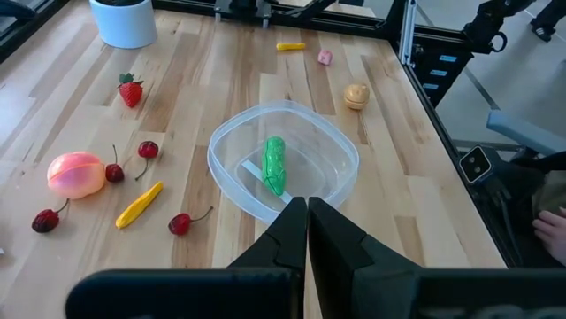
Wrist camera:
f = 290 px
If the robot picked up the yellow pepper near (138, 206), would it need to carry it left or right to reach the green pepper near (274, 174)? right
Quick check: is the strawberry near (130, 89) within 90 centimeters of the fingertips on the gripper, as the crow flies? yes
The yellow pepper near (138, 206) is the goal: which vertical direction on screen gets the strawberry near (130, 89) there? down
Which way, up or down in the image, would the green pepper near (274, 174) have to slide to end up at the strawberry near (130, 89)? up
